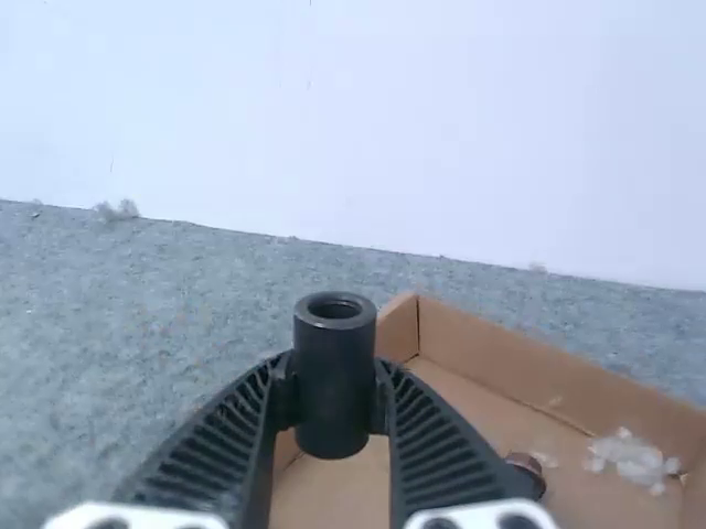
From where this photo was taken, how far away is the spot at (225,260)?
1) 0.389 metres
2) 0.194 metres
1)
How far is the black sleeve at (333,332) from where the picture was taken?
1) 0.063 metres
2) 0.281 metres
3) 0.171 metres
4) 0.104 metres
4)
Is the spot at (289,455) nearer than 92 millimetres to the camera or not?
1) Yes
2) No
2)
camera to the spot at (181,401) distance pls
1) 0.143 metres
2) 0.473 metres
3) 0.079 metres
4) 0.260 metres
4)
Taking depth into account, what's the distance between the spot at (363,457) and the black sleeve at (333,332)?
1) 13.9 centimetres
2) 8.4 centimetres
1)
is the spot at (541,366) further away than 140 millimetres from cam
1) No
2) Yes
2)
